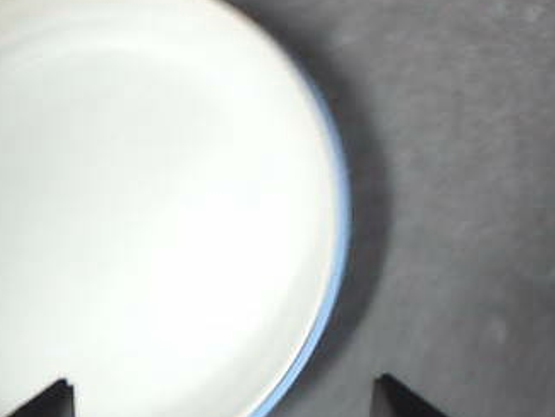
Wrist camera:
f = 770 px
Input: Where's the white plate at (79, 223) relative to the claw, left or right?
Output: Left for the white plate at (79, 223).
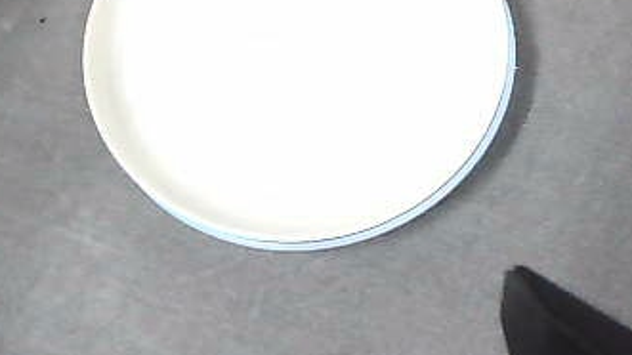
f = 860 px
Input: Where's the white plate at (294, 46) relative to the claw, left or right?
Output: Right for the white plate at (294, 46).
